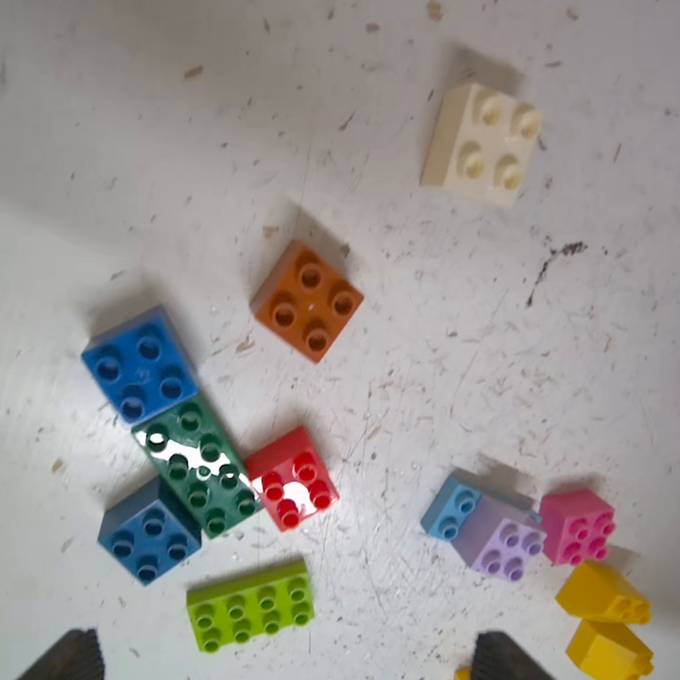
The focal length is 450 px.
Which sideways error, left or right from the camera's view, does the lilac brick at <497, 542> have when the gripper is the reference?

right

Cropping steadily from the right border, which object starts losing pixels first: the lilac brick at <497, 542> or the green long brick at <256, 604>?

the lilac brick

